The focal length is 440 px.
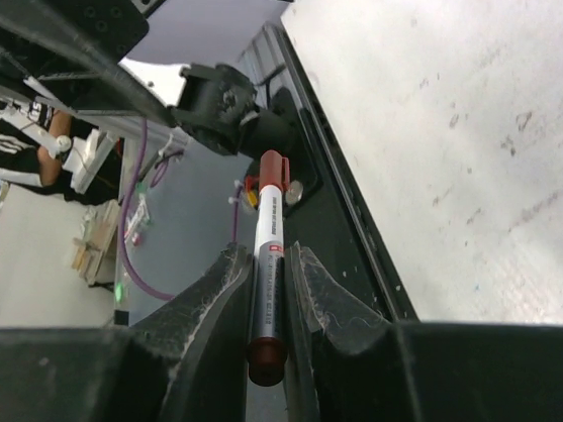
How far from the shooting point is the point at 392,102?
1.435 feet

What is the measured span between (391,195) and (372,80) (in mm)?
147

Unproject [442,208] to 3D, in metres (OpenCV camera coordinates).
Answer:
(0.129, -0.002, 0.353)

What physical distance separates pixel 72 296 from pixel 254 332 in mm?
2777

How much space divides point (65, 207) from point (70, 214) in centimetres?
5.7

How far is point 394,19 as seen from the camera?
47.8cm

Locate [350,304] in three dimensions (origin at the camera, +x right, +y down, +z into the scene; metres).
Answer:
(0.014, 0.019, 0.090)

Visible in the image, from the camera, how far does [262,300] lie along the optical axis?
11.8cm

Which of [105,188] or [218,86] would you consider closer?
[218,86]

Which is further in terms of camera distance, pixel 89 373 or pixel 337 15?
pixel 337 15

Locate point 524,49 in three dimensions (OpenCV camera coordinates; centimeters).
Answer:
(19.0, -12.6, 33.9)

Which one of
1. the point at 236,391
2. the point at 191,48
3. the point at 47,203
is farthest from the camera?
the point at 47,203

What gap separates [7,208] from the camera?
263.0cm

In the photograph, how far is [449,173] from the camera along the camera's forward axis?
0.359 metres

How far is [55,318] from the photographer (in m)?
2.452

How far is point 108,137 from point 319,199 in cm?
109.1

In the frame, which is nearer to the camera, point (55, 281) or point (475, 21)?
point (475, 21)

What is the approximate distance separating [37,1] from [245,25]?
62.5 centimetres

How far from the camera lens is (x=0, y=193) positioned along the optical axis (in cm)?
284.9

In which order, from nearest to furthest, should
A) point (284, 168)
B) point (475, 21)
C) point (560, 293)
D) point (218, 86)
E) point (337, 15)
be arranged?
point (284, 168)
point (560, 293)
point (475, 21)
point (218, 86)
point (337, 15)

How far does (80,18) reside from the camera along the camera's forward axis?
201 mm

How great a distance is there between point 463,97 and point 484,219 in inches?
4.47

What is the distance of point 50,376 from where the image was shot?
0.030 metres
